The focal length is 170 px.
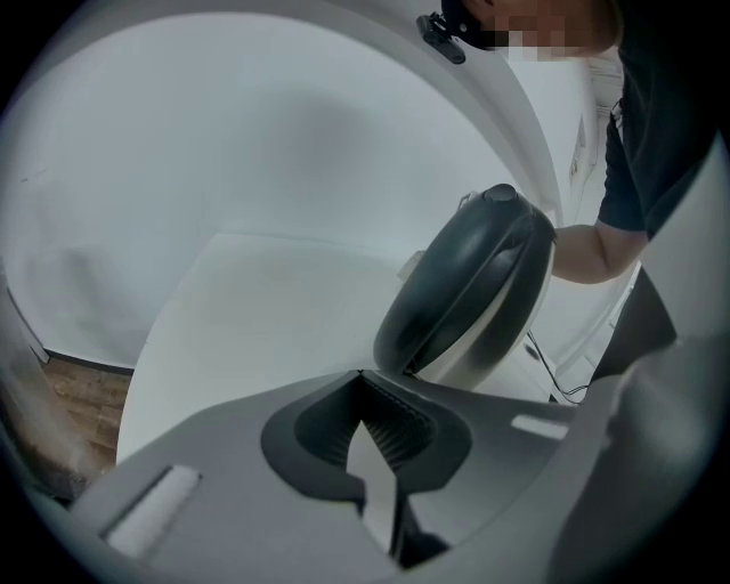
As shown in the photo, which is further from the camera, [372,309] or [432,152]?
[432,152]

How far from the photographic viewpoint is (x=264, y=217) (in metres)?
0.373

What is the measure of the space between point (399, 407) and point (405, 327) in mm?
54

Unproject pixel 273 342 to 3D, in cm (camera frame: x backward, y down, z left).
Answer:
(-17.5, 5.8, 10.0)

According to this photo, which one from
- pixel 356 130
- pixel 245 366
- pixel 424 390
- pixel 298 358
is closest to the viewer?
pixel 424 390

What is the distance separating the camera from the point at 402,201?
0.490 metres

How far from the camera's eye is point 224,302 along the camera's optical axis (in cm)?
19.1

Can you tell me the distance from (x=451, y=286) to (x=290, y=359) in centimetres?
16.5

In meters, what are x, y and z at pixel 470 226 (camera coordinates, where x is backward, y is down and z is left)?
(-0.096, -0.041, -0.068)

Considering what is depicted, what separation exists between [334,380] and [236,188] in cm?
44.9

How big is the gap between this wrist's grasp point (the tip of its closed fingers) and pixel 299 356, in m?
0.102

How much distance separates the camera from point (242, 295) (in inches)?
8.42

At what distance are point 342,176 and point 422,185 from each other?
26.0cm

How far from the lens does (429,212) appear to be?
0.552 m

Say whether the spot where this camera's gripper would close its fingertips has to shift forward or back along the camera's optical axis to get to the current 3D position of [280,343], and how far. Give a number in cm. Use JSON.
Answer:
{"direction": "forward", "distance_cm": 6.8}

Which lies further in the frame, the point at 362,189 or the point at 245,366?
the point at 362,189

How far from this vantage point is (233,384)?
0.397 feet

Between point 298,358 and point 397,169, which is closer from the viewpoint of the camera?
point 298,358

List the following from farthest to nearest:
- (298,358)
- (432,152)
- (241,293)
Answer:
(432,152) > (241,293) > (298,358)

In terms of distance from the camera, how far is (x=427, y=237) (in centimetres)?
62.1

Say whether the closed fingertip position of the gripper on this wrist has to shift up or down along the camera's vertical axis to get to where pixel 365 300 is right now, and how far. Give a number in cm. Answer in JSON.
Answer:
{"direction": "up", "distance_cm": 3.7}

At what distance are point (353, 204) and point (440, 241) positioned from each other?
405mm

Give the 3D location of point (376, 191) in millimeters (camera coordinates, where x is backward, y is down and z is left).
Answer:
(-443, -281, -39)

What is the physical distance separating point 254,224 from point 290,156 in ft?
0.598

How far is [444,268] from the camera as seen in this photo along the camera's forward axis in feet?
0.333

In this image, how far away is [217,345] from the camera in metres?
0.144

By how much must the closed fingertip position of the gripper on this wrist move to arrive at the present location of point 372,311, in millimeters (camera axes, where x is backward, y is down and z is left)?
(-174, -19, -7)
